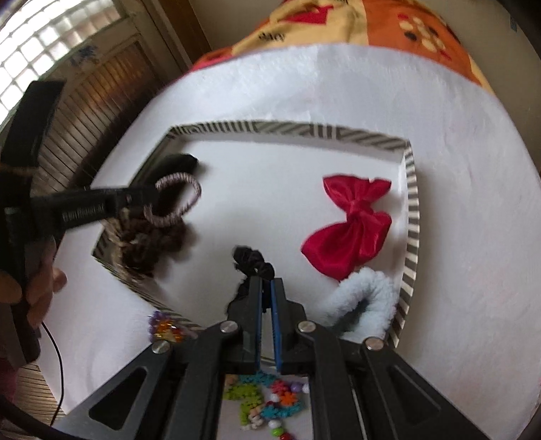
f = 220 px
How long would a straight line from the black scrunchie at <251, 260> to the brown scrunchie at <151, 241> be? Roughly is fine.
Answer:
~129 mm
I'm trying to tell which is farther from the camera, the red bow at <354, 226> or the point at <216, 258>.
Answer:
the point at <216, 258>
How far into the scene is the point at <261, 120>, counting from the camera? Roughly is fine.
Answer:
~238 mm
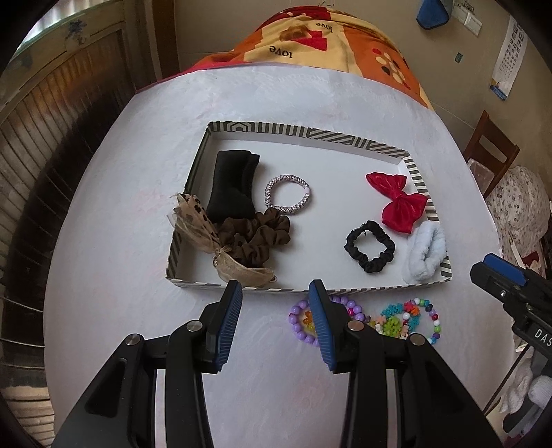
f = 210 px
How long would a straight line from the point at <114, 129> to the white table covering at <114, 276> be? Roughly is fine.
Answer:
~296 mm
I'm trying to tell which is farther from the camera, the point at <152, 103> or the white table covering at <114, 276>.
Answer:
the point at <152, 103>
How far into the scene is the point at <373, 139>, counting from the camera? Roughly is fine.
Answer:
~340 mm
